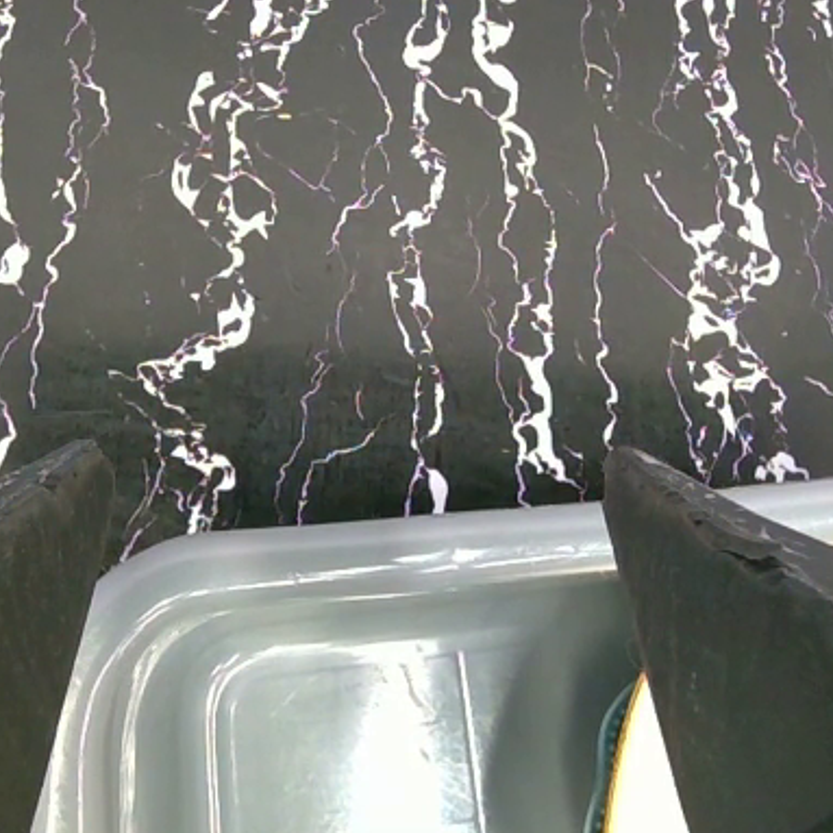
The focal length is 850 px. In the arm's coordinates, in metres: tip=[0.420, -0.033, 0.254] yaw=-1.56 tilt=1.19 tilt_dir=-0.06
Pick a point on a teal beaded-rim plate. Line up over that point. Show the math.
Teal beaded-rim plate: pixel (594, 807)
Where the gripper would land: (307, 533)
Error right in the picture ≈ 0.118 m
Error up in the picture ≈ -0.088 m
Picture right, in the arm's axes = (cos(yaw), sin(yaw)) = (cos(-1.56), sin(-1.56)) = (0.011, -1.000)
Picture up, in the arm's axes = (-sin(yaw), cos(yaw)) = (1.000, 0.011)
Move = error right * picture right + error up * picture up = 0.118 * (0.011, -1.000) + (-0.088) * (1.000, 0.011) = (-0.087, -0.119) m
Target = tip + move = (0.420, -0.033) + (-0.087, -0.119) = (0.333, -0.152) m
Length of the move = sqrt((-0.087)^2 + (-0.119)^2) = 0.147 m
Lined up before the move (within 0.02 m)? 0.147 >= 0.02, so no
